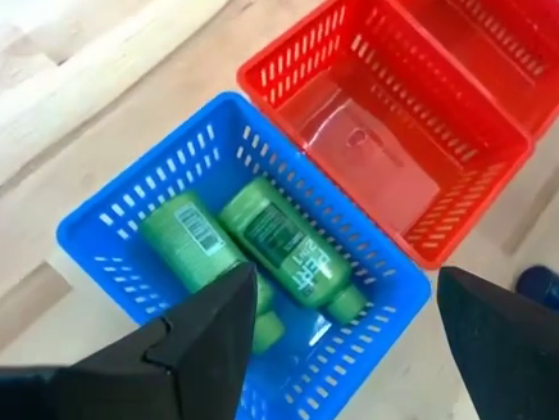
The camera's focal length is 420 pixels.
Question: Not the pixel distance, the real one: how far is point (276,21) from point (280,81) in centimetres?
Answer: 7.1 cm.

Question: Not the pixel distance, the real one: how far is point (342,104) from point (46,39) in centimetres?
Answer: 20.2 cm.

Question: Not the pixel distance, the real one: how far is point (412,380) from point (63,37) in centimetres?
Answer: 32.0 cm.

